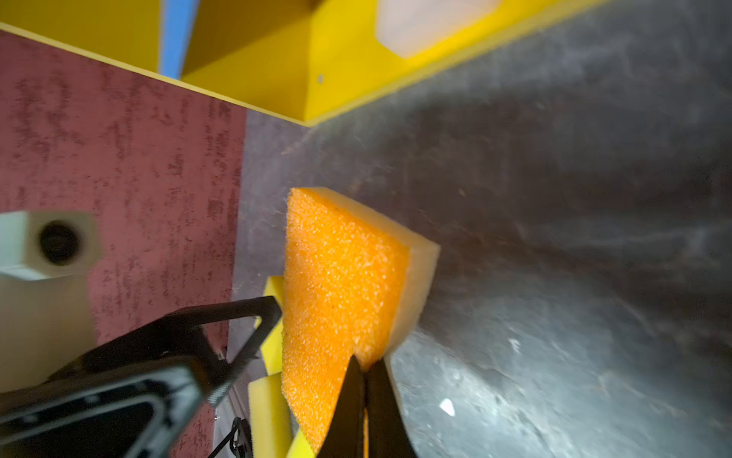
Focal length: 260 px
How far apart, point to point, are the point at <444, 49> and the orange sponge at <340, 285>, in cm? Leave out the unit.
14.6
What's the distance to the orange sponge at <340, 285> from the camera position, in cm? Leave out the unit.
9.6
How long would a straight line from the point at <413, 401> to the point at <60, 312> be, in cm? Leave out the unit.
21.0
Let me know the depth of the point at <413, 401>. (Unit: cm) Leave out the unit.
17.4
Determine the distance from the point at <144, 374> to the point at <180, 389>. (Unit: cm) Leave out the unit.
1.2
